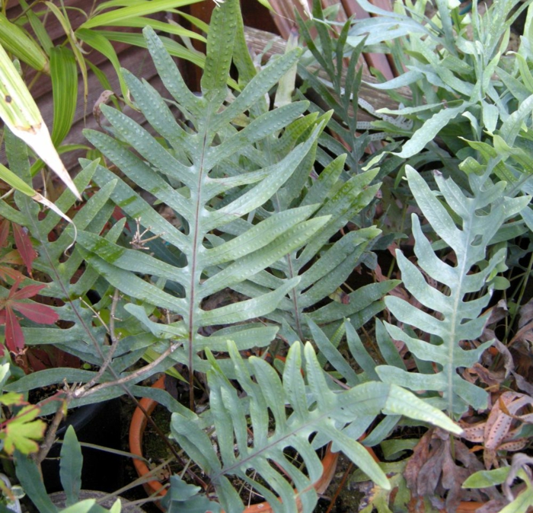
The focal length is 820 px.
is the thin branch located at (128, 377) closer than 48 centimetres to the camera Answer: No.
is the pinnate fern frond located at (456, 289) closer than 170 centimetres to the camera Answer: Yes.
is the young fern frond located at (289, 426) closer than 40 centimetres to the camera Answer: No.
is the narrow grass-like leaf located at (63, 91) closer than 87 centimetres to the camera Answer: No.
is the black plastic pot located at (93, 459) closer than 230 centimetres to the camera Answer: Yes.
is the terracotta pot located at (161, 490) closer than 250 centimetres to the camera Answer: Yes.
